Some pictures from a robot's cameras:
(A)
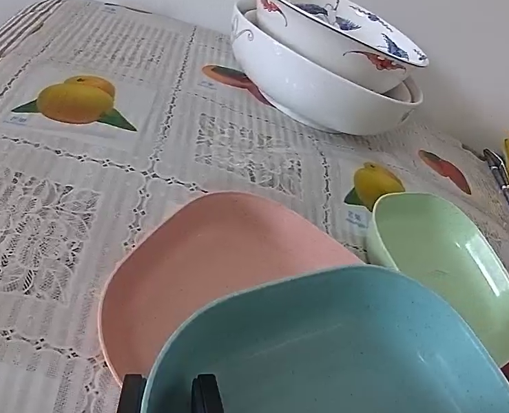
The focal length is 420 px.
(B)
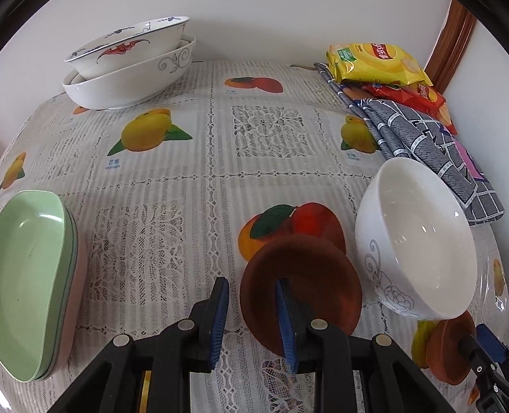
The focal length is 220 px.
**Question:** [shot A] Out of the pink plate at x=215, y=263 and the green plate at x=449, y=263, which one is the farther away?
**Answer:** the green plate

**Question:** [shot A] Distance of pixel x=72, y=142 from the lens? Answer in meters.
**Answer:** 0.253 meters

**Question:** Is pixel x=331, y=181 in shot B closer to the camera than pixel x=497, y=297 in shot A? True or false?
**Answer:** true

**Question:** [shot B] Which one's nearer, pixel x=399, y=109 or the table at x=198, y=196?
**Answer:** the table at x=198, y=196

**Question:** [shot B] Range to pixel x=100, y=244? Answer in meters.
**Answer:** 0.136 meters

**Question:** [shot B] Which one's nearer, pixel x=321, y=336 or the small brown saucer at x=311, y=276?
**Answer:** pixel x=321, y=336

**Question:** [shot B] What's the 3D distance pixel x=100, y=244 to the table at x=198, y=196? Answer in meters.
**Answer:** 0.090 meters

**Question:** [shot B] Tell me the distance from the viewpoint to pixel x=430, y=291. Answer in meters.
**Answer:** 0.133 meters

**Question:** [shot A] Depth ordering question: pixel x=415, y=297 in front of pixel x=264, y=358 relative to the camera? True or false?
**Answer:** false

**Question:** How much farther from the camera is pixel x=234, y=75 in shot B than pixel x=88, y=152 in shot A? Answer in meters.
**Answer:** 0.044 meters

